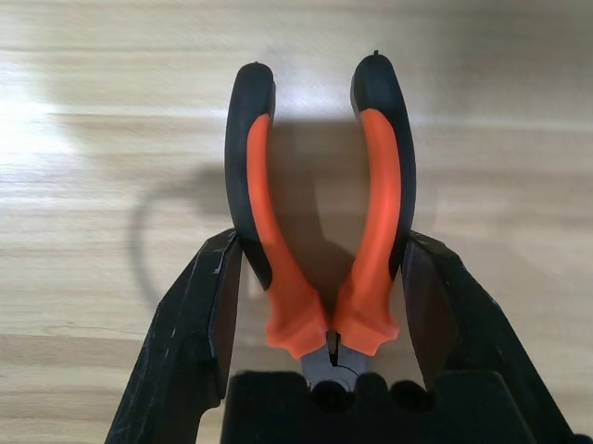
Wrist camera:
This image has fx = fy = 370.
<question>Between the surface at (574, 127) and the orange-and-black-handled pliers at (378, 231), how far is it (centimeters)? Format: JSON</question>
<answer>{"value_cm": 7.2}</answer>
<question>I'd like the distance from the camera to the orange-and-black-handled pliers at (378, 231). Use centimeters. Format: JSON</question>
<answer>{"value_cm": 10.8}</answer>
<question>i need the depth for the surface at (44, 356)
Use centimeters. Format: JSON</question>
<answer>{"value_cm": 13.5}</answer>
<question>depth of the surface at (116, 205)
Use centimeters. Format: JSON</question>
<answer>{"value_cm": 12.8}</answer>
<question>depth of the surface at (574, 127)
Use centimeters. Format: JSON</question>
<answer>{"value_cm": 11.5}</answer>
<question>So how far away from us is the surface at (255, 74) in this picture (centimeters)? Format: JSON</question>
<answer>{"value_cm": 11.0}</answer>
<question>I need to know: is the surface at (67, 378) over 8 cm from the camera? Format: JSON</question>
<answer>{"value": true}</answer>
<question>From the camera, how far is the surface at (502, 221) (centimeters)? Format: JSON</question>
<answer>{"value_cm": 11.9}</answer>
